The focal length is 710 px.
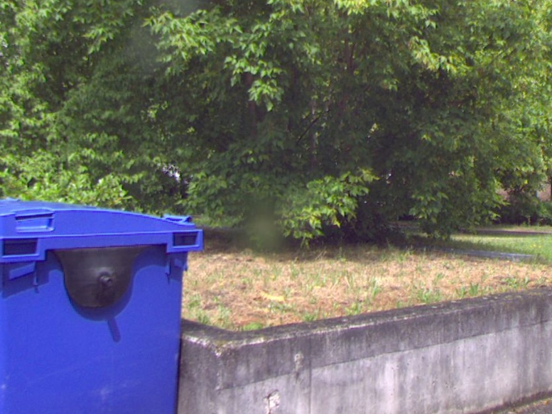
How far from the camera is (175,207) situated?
360 centimetres

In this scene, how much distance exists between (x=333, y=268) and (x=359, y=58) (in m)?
2.02

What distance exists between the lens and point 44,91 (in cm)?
884

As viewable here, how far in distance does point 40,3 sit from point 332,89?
3719 mm

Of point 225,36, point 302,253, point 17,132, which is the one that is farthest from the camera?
point 17,132

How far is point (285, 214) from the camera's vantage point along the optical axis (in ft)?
25.2

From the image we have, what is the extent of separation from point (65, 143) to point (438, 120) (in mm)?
4046

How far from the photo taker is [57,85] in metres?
8.93

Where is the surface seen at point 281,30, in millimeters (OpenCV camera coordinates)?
(50, -1576, 6496)

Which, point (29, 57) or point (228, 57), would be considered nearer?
point (228, 57)

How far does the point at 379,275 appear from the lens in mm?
5923

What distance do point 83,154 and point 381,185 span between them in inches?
142

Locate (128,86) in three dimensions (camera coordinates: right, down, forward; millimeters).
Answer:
(-1634, -1297, 7786)

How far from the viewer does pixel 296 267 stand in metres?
6.19

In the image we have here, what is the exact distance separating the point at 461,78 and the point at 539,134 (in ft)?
8.91

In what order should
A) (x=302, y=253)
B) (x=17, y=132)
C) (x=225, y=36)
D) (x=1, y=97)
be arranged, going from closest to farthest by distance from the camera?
(x=225, y=36), (x=302, y=253), (x=17, y=132), (x=1, y=97)

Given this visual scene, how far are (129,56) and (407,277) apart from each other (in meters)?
4.44

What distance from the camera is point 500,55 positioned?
755cm

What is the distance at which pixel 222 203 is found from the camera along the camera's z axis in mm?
7535

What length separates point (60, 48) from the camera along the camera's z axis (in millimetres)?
8669

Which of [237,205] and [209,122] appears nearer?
[237,205]

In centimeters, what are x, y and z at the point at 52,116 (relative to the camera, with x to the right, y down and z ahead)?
(-232, -90, 728)

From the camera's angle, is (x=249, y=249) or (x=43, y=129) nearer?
(x=249, y=249)
